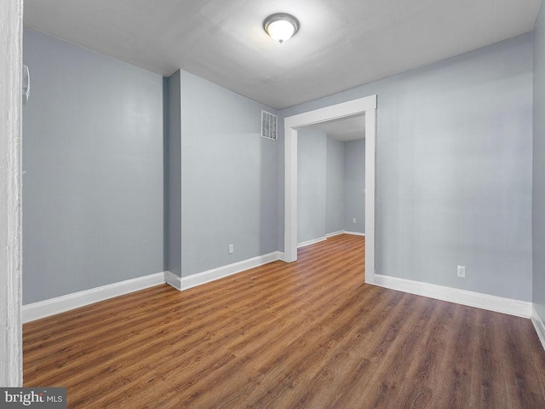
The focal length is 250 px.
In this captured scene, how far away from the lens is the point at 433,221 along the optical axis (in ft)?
9.46

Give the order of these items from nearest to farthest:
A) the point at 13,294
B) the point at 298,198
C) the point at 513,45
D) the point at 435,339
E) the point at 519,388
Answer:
the point at 13,294, the point at 519,388, the point at 435,339, the point at 513,45, the point at 298,198

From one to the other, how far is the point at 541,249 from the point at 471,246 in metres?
0.61

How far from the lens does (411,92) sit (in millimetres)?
3027

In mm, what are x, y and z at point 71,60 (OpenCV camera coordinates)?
(-1996, -1437, 2529)

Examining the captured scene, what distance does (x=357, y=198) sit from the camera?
729cm

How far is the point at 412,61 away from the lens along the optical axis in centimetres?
284

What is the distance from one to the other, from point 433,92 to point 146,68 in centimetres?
336

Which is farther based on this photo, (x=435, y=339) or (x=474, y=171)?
(x=474, y=171)

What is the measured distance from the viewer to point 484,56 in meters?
2.58

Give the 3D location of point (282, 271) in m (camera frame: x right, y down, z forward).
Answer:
(0.15, 1.00, 3.82)

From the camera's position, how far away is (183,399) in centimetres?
147

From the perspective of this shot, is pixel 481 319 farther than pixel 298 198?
No

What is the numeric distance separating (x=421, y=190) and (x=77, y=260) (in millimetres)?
3813

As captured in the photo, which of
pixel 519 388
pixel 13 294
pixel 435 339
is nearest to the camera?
pixel 13 294

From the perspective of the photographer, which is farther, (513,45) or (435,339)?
(513,45)

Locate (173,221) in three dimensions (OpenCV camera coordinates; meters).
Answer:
(-1.26, 0.22, 3.23)

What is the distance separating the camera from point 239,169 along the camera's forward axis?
380 centimetres

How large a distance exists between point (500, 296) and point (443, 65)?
249 centimetres

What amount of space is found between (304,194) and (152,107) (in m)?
3.61

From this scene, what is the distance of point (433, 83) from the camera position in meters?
2.88

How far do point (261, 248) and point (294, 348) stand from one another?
90.5 inches

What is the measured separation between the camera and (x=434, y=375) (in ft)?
5.45
